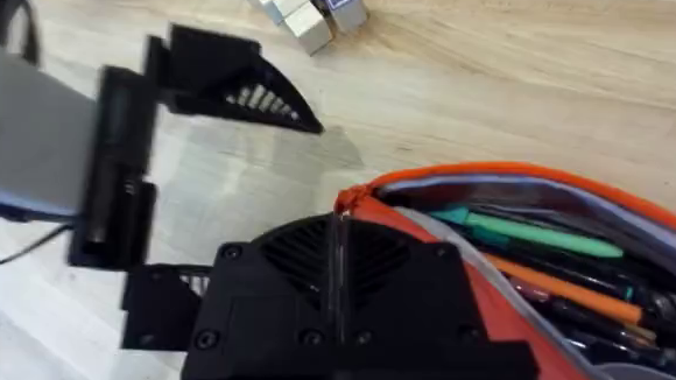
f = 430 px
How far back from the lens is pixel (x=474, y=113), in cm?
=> 34.1 centimetres.
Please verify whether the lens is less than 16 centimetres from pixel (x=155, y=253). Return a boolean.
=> False
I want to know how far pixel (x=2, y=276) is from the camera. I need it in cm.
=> 43.8 centimetres.
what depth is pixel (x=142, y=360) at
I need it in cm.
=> 35.6 centimetres.
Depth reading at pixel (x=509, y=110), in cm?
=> 33.2 centimetres.
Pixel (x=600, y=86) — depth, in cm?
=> 31.7 centimetres.
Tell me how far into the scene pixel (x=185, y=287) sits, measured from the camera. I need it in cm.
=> 21.4 centimetres.
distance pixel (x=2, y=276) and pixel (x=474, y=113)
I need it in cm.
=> 49.0 centimetres.
